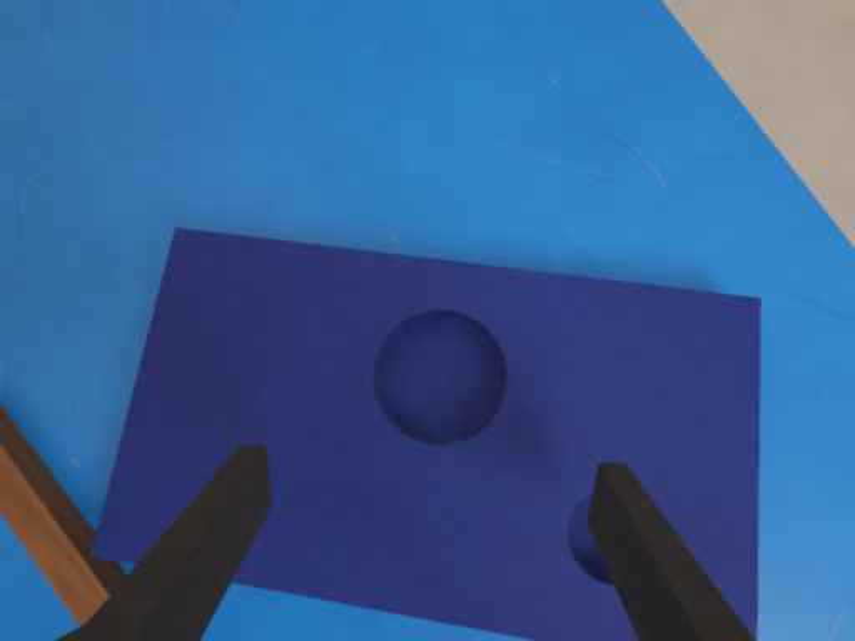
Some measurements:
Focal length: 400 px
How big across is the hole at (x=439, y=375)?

42 millimetres.

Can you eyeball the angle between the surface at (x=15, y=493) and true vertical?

90 deg.

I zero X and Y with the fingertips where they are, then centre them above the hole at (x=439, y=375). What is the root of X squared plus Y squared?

28 millimetres.

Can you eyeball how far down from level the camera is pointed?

80 deg.

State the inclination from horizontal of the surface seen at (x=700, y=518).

0 deg.

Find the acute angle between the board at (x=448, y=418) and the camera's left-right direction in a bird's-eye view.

8 deg.

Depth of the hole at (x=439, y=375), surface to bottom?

9 millimetres.

